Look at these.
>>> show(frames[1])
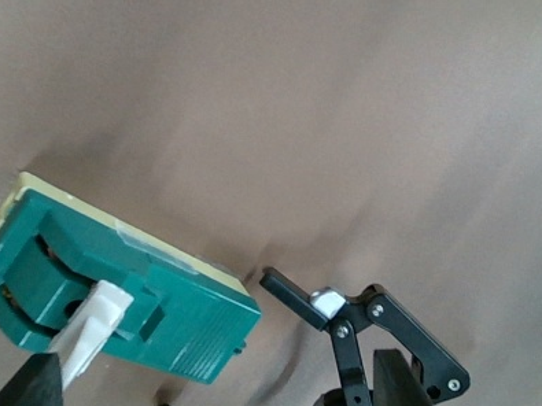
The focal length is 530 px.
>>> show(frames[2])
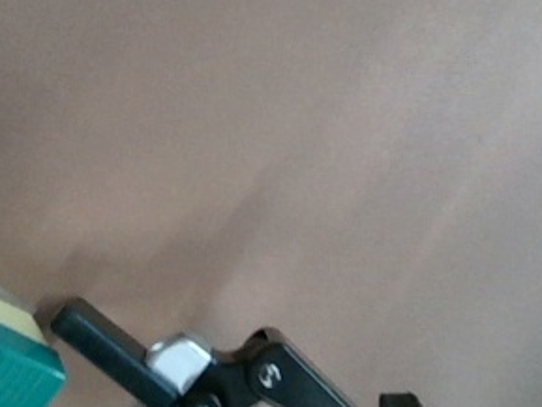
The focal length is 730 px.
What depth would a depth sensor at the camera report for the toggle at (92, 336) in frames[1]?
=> 16.6 centimeters
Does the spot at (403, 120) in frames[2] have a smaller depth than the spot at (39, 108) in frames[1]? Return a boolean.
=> false
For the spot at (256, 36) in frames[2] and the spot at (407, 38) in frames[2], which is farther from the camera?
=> the spot at (407, 38) in frames[2]
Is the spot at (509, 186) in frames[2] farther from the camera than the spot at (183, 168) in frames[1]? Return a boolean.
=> true
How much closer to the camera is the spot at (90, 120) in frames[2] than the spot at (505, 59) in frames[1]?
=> 11.2 centimeters
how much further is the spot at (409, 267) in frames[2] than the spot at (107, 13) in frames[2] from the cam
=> 11.5 centimeters
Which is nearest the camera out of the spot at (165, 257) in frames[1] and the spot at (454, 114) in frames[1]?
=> the spot at (165, 257) in frames[1]
